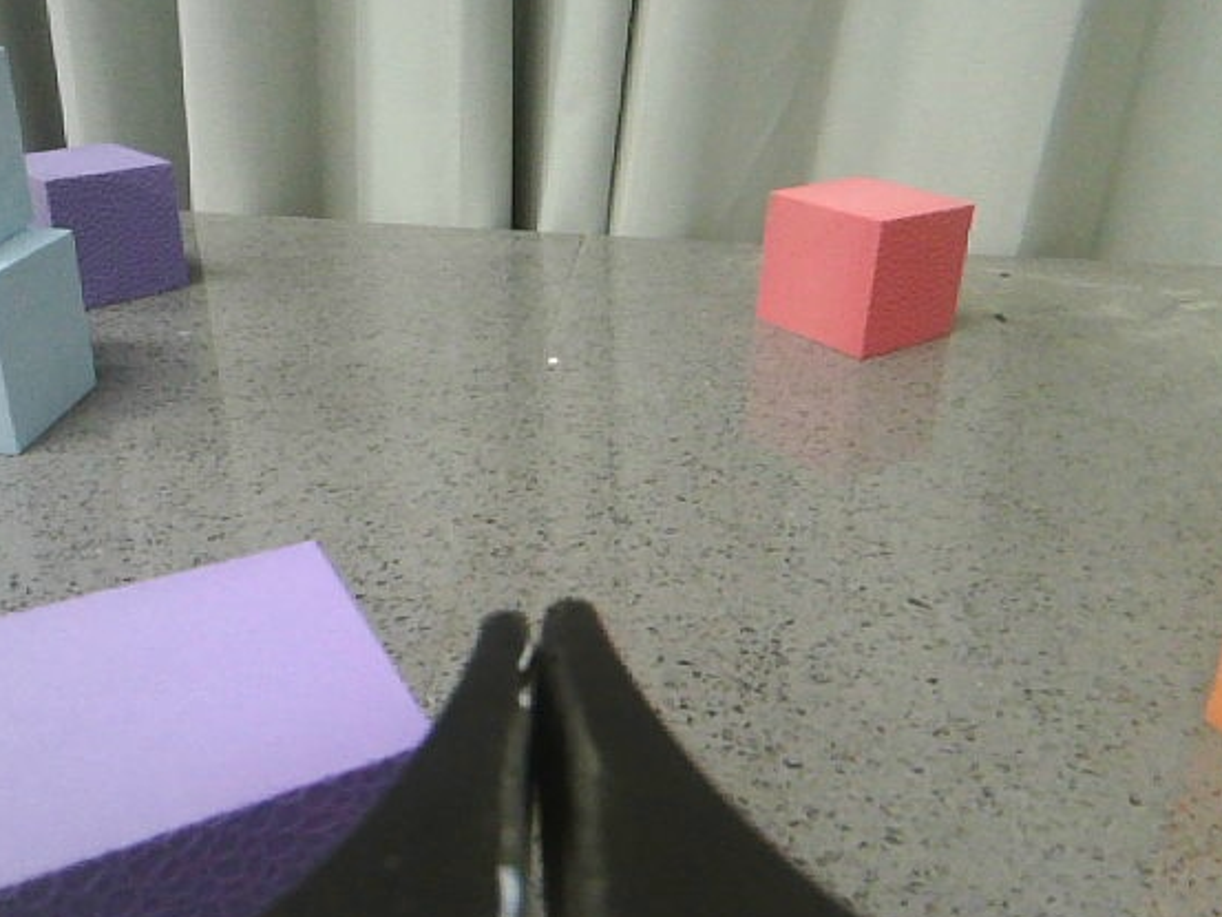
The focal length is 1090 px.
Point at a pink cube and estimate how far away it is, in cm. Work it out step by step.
Pixel: (865, 253)
Edge pixels: (765, 249), (958, 285)
Size in the image = √((958 − 765)² + (285 − 249)²) = 196 px
Actual size ≈ 8.4 cm
Depth = focal length × actual size ÷ size in the image = 1090 × 8.4 ÷ 196 = 46.7 cm
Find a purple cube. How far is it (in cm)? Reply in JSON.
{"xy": [173, 739], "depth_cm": 15.5}
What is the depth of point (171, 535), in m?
0.319
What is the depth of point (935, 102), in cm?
60.2
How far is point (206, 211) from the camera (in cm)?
66.5
